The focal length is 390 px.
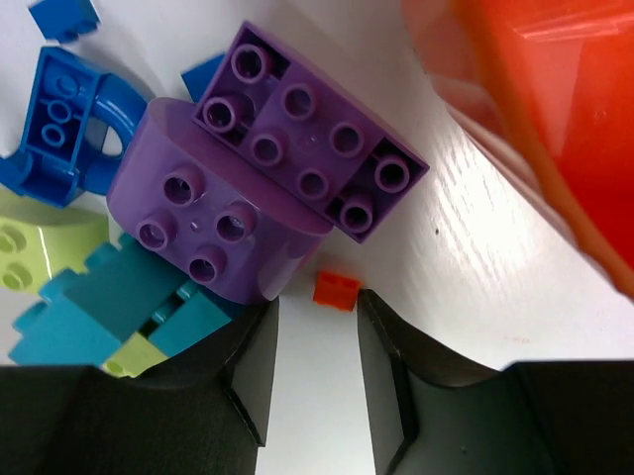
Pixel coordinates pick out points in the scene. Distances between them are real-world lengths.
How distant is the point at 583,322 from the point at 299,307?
0.106 meters

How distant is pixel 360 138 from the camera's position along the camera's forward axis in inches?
4.06

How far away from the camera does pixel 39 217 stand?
14.1cm

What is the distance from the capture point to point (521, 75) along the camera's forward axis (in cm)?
10.9

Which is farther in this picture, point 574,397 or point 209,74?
point 209,74

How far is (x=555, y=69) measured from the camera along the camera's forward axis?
107mm

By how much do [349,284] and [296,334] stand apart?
0.035m

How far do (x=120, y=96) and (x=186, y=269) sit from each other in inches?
2.32

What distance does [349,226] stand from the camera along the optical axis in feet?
0.378

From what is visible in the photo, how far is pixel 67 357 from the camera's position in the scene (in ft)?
0.318

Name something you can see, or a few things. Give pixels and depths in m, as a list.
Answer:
- yellow-green brick (25, 252): 0.141 m
- teal brick (109, 307): 0.095 m
- orange bowl wall (535, 119): 0.113 m
- blue arched brick (64, 130): 0.123 m
- rounded purple brick (213, 223): 0.104 m
- long purple brick (312, 148): 0.108 m

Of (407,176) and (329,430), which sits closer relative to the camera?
(407,176)

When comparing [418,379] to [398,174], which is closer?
[418,379]

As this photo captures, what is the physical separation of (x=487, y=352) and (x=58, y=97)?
0.574 feet

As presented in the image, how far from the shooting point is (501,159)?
121 mm

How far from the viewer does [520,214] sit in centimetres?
12.8

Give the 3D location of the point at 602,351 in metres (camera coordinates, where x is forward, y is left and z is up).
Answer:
(0.146, -0.105, -0.041)

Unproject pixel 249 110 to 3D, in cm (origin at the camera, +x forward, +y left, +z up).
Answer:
(10.9, 2.1, 3.7)
